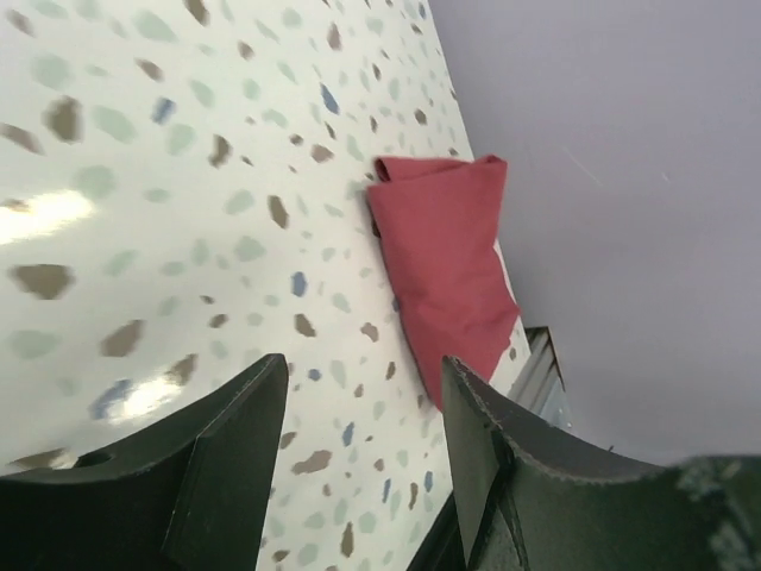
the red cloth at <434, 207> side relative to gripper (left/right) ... right
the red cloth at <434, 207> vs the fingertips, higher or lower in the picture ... higher
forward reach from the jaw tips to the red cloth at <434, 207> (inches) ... 8
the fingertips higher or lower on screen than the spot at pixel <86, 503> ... higher
